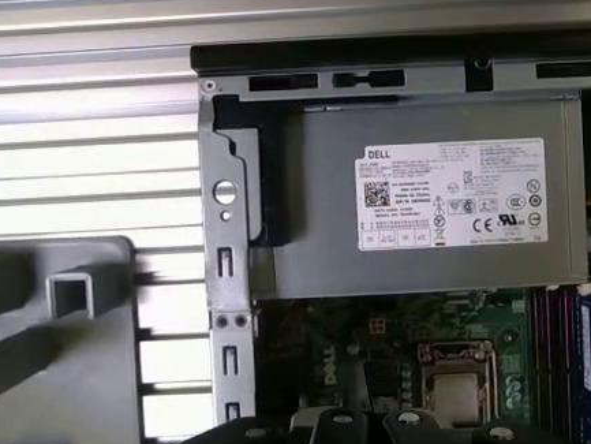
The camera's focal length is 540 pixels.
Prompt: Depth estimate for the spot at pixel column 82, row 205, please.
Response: Estimated at 38.7 cm.

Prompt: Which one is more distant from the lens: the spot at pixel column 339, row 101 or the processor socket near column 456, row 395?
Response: Looks like the processor socket near column 456, row 395.

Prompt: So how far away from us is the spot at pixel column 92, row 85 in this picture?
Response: I'd estimate 38.3 cm.

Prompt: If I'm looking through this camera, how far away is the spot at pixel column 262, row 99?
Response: That's 21.0 cm.

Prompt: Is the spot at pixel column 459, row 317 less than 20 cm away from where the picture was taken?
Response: no

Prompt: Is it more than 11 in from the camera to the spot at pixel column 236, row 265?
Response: no

